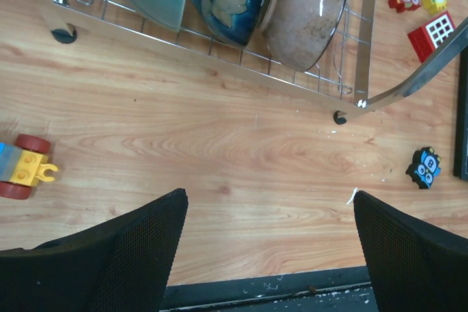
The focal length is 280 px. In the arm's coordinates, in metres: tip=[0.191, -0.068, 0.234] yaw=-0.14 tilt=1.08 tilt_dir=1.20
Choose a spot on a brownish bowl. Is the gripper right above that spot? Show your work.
Brownish bowl: pixel (308, 26)
Where the gripper would land: (199, 198)
Gap right in the picture ≈ 0.074 m
Gap up in the picture ≈ 0.170 m
Picture right, in the arm's axes = (cos(yaw), sin(yaw)) = (cos(-0.14), sin(-0.14)) = (0.990, -0.140)
Picture up, in the arm's axes = (-sin(yaw), cos(yaw)) = (0.140, 0.990)
Move = gap right * picture right + gap up * picture up = 0.074 * (0.990, -0.140) + 0.170 * (0.140, 0.990) = (0.097, 0.158) m
Goal = tip + move = (0.191, -0.068) + (0.097, 0.158) = (0.288, 0.090) m
Length of the move = sqrt(0.097^2 + 0.158^2) = 0.185 m
Lined up (within 0.02 m)? 0.185 >= 0.02, so no
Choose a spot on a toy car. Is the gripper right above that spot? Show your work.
Toy car: pixel (18, 166)
Where the gripper would land: (199, 198)
Gap right in the picture ≈ -0.175 m
Gap up in the picture ≈ 0.026 m
Picture right, in the arm's axes = (cos(yaw), sin(yaw)) = (cos(-0.14), sin(-0.14)) = (0.990, -0.140)
Picture up, in the arm's axes = (-sin(yaw), cos(yaw)) = (0.140, 0.990)
Move = gap right * picture right + gap up * picture up = -0.175 * (0.990, -0.140) + 0.026 * (0.140, 0.990) = (-0.170, 0.050) m
Goal = tip + move = (0.191, -0.068) + (-0.170, 0.050) = (0.021, -0.018) m
Length of the move = sqrt((-0.170)^2 + 0.050^2) = 0.177 m
Lined up (within 0.02 m)? 0.177 >= 0.02, so no
